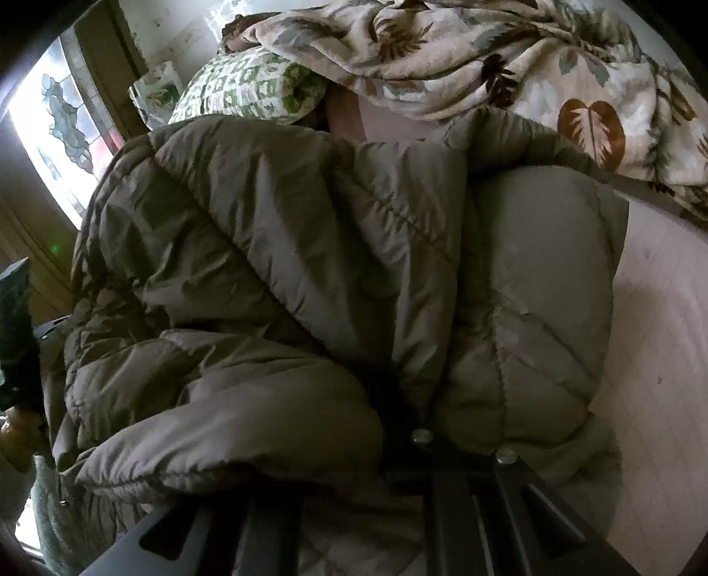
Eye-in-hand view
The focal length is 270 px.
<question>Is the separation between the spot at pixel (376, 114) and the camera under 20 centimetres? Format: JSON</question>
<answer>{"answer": false}</answer>
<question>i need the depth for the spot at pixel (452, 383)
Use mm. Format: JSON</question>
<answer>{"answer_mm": 105}</answer>
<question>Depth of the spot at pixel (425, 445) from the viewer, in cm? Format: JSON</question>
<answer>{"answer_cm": 7.6}</answer>
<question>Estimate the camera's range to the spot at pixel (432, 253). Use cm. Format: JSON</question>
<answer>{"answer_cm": 10.4}</answer>
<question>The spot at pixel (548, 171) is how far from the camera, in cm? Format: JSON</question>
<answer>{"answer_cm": 11.9}</answer>
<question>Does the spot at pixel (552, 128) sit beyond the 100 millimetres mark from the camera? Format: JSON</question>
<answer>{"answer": true}</answer>
